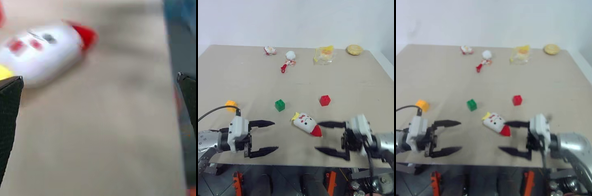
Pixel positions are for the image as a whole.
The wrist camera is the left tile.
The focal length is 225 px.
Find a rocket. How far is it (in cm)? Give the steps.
Position in the image: (38, 50)
Edges: (20, 32), (52, 79)
Apparent size = sqrt((52 - 20)^2 + (79 - 32)^2) = 57 px
Real size: about 5.8 cm
Depth = focal length * real size / apparent size = 225 * 5.8 / 57 = 22.9 cm
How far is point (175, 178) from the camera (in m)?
0.15
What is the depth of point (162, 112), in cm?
19.7
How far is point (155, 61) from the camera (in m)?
0.25
